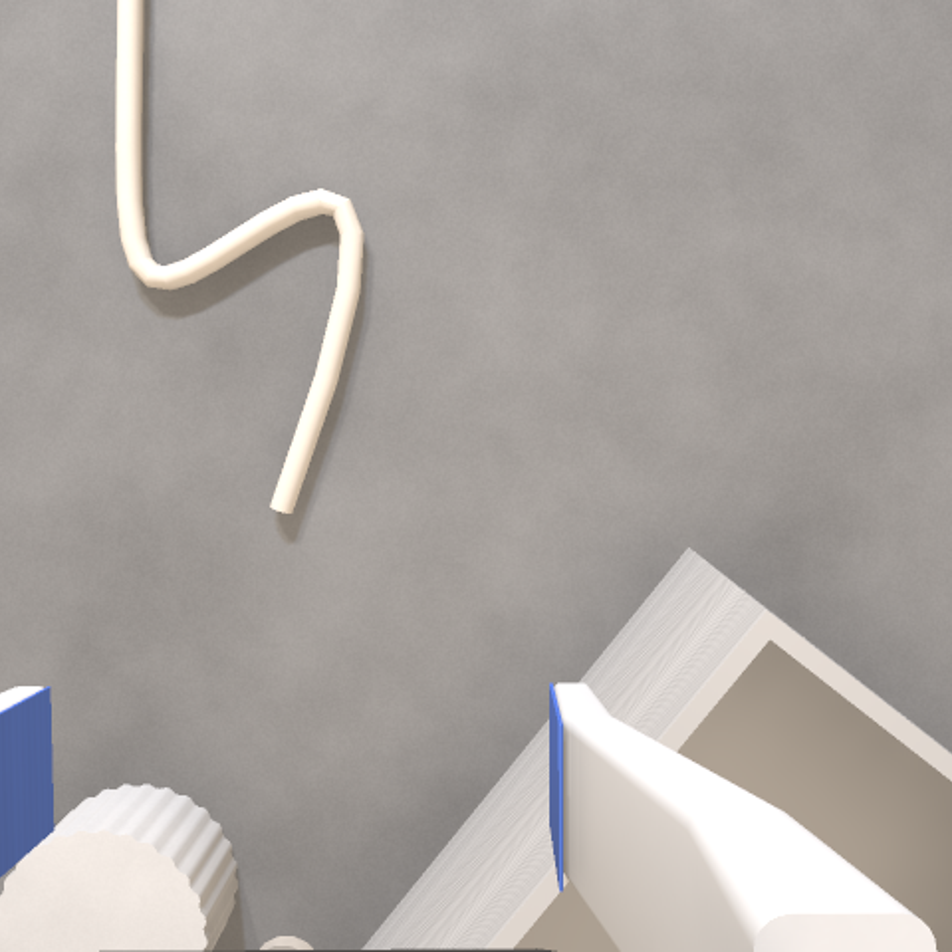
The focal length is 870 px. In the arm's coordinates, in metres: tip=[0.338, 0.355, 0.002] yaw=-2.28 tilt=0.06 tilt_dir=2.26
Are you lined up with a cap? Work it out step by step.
Cap: at (121, 879)
Spot straight below the gripper: (376, 621)
Gap right in the image: about -0.059 m
Gap up in the image: about -0.056 m
Image right, in the arm's axes = (cos(yaw), sin(yaw)) = (cos(-2.28), sin(-2.28)) = (-0.651, -0.759)
Image up, in the arm's axes = (-sin(yaw), cos(yaw)) = (0.759, -0.651)
Move = gap right * image right + gap up * image up = -0.059 * (-0.651, -0.759) + (-0.056) * (0.759, -0.651) = (-0.004, 0.081) m
Goal = tip + move = (0.338, 0.355) + (-0.004, 0.081) = (0.334, 0.436) m
Length of the move = sqrt((-0.004)^2 + 0.081^2) = 0.081 m
Lined up (within 0.02 m)? 0.081 >= 0.02, so no
